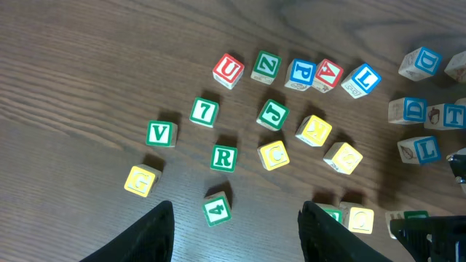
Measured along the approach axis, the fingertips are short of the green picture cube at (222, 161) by 173 mm.
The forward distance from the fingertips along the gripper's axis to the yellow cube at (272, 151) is 180 mm.
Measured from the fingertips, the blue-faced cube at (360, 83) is 278 mm away.
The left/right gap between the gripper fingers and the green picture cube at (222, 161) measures 15 mm to the left.
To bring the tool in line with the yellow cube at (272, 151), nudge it right.
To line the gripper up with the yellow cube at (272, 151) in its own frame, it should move 47 mm to the right and 79 mm down.
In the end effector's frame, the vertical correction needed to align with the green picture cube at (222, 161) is 88 mm down.
